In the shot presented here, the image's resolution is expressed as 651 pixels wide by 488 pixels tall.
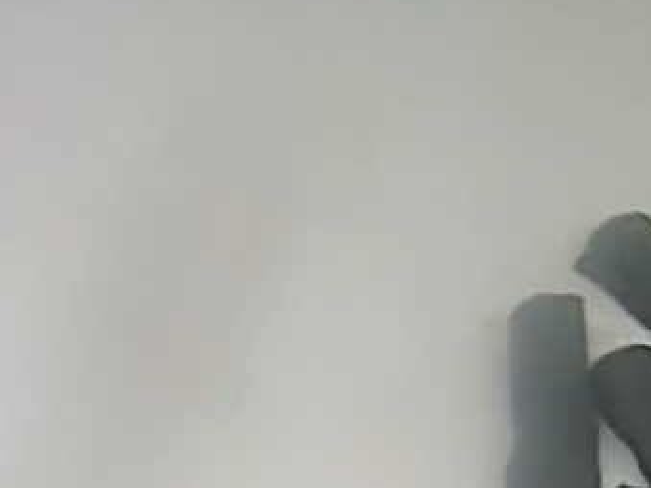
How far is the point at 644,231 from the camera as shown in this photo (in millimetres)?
588

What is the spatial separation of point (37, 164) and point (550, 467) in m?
0.265

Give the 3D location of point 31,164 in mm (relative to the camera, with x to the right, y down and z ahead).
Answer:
(-131, -35, 611)

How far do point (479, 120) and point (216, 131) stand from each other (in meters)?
0.132

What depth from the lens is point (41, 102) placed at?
0.637m

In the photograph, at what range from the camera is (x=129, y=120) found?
24.97 inches

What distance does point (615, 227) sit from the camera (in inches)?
23.24

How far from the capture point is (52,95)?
2.108 feet

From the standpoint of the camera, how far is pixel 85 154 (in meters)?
0.618

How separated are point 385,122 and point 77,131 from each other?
0.480 feet

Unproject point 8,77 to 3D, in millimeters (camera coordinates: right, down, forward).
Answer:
(-150, -79, 649)

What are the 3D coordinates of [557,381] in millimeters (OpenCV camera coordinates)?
(88, 52, 521)

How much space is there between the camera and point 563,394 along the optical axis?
520mm

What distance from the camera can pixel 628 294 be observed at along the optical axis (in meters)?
0.576

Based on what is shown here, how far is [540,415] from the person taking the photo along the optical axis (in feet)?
1.695
